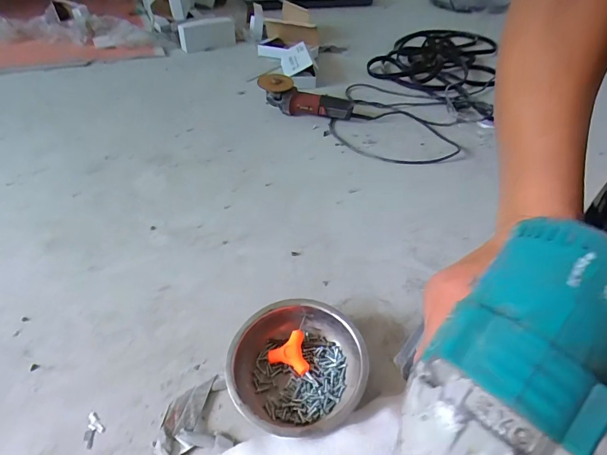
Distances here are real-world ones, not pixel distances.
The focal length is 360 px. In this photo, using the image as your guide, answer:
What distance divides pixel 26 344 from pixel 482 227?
0.819m

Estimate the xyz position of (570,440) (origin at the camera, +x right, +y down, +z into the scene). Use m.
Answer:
(0.088, 0.070, 0.120)

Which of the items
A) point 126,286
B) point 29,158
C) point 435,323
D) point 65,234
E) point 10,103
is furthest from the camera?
point 10,103

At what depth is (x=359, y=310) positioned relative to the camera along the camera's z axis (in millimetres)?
605

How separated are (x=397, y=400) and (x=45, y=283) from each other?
23.67 inches

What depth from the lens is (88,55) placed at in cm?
146.2

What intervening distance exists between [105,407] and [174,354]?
0.348 ft

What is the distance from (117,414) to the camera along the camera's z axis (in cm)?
48.3

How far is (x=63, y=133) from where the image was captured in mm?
962

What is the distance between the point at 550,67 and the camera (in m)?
0.232

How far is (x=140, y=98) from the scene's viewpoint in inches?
43.84

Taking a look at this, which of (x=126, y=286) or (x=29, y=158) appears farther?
(x=29, y=158)

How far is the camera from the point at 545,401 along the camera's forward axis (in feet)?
0.394

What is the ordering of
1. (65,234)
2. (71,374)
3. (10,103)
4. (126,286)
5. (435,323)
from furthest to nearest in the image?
(10,103) → (65,234) → (126,286) → (71,374) → (435,323)

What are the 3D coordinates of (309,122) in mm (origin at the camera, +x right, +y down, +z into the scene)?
(17, -310, 1076)

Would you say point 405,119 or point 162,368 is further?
point 405,119

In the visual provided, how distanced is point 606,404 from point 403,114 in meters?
1.062

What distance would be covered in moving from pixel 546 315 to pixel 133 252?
68.8cm

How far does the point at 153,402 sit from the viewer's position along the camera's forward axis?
49.4 centimetres

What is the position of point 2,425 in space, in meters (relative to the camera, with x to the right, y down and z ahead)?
(-0.383, 0.253, 0.465)

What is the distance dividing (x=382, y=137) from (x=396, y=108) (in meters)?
0.160

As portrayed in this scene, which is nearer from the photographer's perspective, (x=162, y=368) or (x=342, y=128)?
(x=162, y=368)

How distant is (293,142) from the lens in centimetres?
96.5
